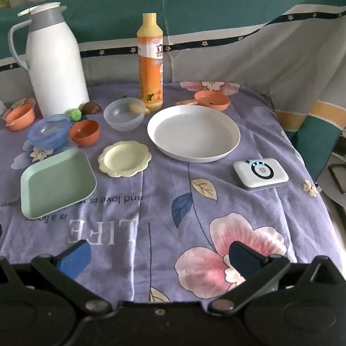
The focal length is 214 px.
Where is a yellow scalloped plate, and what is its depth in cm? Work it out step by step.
Position in the image: (124, 158)
Opposite edges: (97, 160), (150, 157)
Size in the image = sqrt((150 - 97)**2 + (160 - 157)**2) = 53 px
Physical size ~ 10.0 cm
Distance from the camera = focal length * physical size / size in the image = 214 * 10.0 / 53 = 40.4 cm
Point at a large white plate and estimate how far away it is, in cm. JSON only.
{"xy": [193, 133], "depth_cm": 43.6}
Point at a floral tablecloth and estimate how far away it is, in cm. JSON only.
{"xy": [122, 219], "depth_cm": 31.1}
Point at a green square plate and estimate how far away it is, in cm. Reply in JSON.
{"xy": [57, 183], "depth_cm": 36.3}
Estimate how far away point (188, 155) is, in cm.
39.3
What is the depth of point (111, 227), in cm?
30.4
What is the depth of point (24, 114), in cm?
47.5
